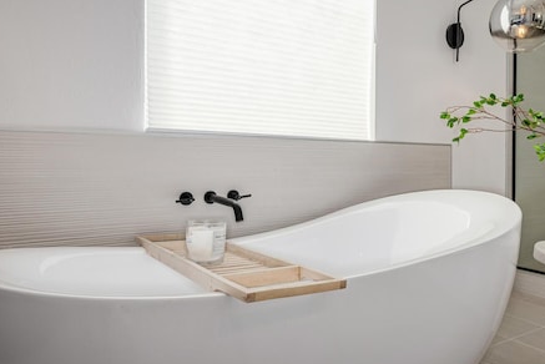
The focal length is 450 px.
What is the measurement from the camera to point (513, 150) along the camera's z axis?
8.98 feet

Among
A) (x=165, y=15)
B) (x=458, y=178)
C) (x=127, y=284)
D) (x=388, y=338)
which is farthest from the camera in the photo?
(x=458, y=178)

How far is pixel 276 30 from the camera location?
6.38 feet

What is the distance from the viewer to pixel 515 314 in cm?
229

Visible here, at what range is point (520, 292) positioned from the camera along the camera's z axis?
268 centimetres

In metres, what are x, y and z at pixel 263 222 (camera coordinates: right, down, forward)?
(-0.03, 0.17, 1.92)

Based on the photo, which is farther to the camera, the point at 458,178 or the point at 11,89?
the point at 458,178

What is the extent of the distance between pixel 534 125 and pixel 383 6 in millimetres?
1028

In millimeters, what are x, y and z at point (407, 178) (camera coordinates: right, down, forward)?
(703, -16, 2304)

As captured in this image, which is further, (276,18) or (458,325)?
(276,18)

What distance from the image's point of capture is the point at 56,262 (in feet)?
4.35

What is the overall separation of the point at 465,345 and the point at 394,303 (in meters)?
0.30

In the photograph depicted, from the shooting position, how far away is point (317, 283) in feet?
2.89

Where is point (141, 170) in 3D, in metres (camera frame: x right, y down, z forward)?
(-0.46, -0.04, 1.66)

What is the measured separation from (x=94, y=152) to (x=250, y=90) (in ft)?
2.17

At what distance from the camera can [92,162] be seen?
159cm

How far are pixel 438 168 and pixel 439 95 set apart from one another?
41 cm

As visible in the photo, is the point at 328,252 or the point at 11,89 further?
the point at 328,252

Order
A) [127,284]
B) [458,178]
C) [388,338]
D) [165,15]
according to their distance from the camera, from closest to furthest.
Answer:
[388,338] → [127,284] → [165,15] → [458,178]

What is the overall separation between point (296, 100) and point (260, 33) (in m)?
0.33

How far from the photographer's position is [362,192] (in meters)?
2.17

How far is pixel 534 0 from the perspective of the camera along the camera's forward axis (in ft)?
5.57

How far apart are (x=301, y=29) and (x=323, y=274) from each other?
1364 millimetres
